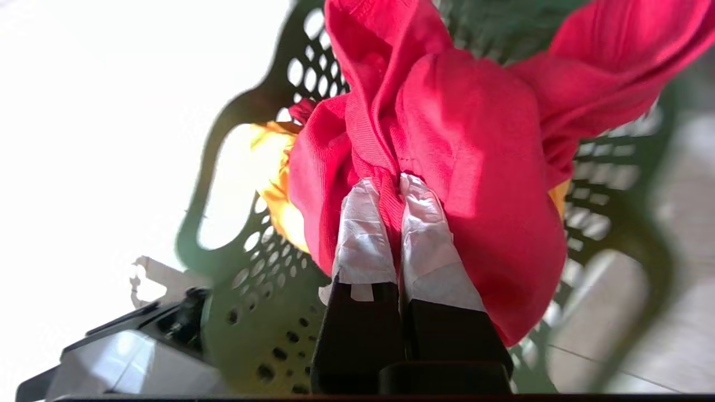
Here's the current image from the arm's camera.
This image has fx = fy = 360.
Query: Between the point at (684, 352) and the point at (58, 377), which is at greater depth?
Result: The point at (684, 352) lies farther out.
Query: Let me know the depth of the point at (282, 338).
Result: Roughly 14.8 inches from the viewpoint.
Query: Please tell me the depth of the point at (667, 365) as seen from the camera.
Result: 20.7 inches or so.
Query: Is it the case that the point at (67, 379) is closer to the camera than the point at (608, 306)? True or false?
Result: true
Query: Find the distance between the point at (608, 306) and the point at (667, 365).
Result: 4.5 inches
